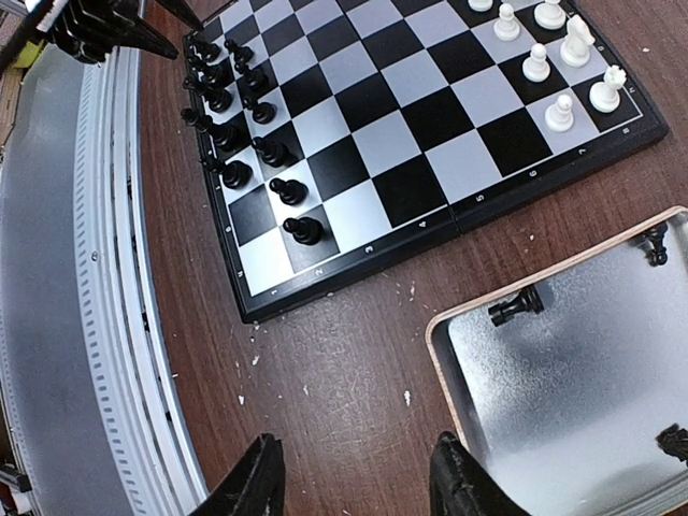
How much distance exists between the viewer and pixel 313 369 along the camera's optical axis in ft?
0.71

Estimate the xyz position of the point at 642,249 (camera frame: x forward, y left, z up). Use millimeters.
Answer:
(156, -160, 3)

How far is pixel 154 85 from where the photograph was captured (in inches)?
12.34

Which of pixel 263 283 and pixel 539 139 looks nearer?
pixel 539 139

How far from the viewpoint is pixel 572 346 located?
0.17m

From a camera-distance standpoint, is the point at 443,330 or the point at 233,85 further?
the point at 233,85

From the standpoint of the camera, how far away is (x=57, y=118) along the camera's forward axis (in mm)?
403

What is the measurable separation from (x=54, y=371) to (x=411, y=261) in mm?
445

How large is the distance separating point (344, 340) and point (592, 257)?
150 millimetres

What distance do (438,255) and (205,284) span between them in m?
0.17

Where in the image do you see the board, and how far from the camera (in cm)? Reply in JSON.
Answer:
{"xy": [409, 118], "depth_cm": 19.5}

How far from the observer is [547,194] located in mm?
171

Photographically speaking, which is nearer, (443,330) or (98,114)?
(443,330)

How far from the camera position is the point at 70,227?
13.36 inches

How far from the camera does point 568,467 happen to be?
15.6 centimetres

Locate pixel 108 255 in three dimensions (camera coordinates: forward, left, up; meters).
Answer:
(0.304, 0.236, 0.000)

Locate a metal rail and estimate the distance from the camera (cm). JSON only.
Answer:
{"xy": [65, 323], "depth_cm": 32.8}

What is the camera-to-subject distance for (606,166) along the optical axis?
16.1 centimetres

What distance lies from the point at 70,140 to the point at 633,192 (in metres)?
0.58
